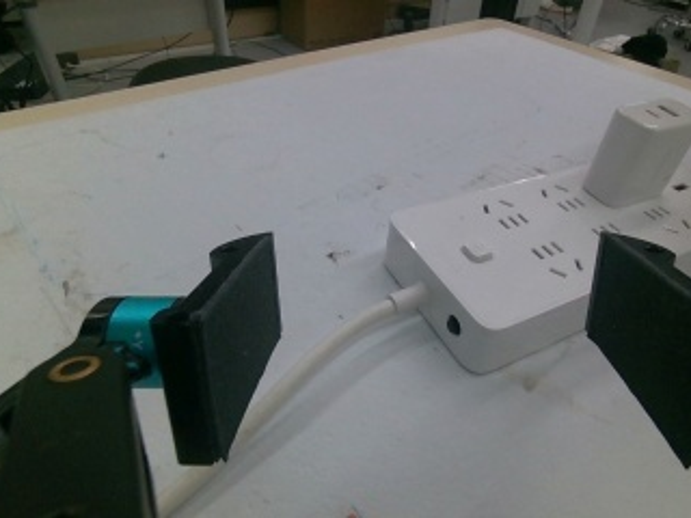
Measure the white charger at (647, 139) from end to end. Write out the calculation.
True size ≈ 6.4 cm
Endpoints: (609, 206), (670, 99)
Size in pixels = √((670 - 609)² + (206 - 99)²) = 123 px
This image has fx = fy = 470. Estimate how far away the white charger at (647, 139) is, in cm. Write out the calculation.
Distance from the camera = focal length × true size / size in pixels = 470 × 6.4 / 123 = 24.5 cm
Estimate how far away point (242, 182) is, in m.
0.300
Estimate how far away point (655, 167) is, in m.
0.251
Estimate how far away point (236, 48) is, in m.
2.493
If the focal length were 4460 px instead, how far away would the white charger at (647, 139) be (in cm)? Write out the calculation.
Distance from the camera = focal length × true size / size in pixels = 4460 × 6.4 / 123 = 232.1 cm
